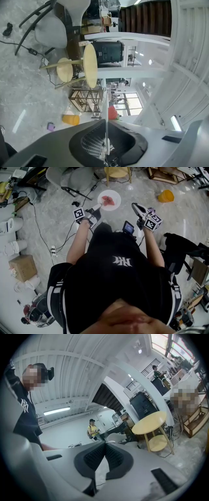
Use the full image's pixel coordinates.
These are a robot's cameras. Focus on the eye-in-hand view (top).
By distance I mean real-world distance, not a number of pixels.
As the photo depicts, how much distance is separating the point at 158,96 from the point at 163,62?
415.9 centimetres

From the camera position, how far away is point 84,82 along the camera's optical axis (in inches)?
63.05

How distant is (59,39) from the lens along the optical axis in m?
0.465

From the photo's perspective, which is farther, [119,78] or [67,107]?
[119,78]

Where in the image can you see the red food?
[112,112]

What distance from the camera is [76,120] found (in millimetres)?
1048

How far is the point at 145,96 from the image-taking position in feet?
19.156

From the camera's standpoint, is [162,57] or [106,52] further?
[162,57]

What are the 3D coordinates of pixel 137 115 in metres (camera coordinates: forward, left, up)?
(4.913, -3.008, -2.973)

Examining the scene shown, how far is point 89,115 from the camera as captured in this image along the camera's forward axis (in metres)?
2.425

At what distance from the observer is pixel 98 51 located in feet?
4.922

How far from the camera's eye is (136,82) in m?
7.367

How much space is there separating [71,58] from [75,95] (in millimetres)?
852

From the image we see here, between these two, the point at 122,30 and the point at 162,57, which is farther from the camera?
the point at 162,57

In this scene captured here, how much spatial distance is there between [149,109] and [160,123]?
3.020 feet

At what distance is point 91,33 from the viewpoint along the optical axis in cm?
114.4

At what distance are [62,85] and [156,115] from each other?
299.9cm

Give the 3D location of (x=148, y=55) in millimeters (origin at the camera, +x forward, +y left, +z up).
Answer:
(5546, -4574, 3025)
